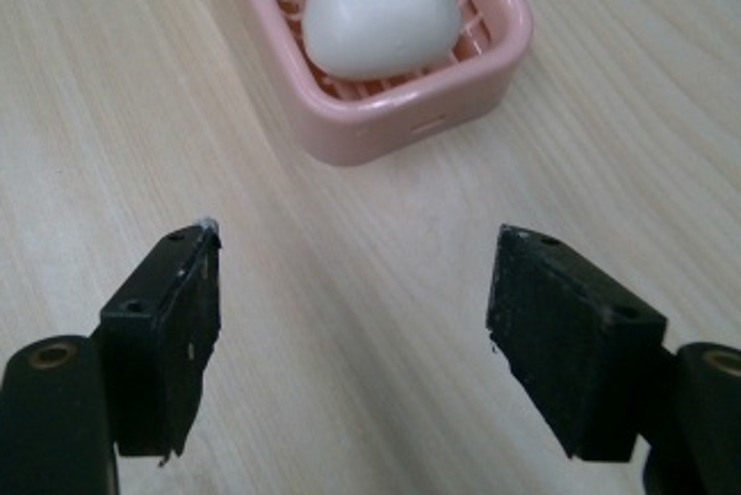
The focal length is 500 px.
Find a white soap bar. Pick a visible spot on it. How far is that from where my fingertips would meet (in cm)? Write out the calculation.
Where the fingertips would meet: at (346, 249), depth ≈ 11.2 cm
White soap bar: at (384, 21), depth ≈ 15.2 cm
Ahead = object depth - fingertip depth = 15.2 - 11.2 = 4.0 cm
Right of the fingertips ≈ 1.5 cm
Down from the fingertips ≈ -6.8 cm
Distance = √(ahead² + right² + down²) = √(4.0² + 1.5² + (-6.8)²) = 8.0 cm
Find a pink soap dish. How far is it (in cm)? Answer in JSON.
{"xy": [356, 119], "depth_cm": 15.7}
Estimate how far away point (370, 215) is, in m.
0.181
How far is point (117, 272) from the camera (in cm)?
17.8
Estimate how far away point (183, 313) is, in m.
0.077
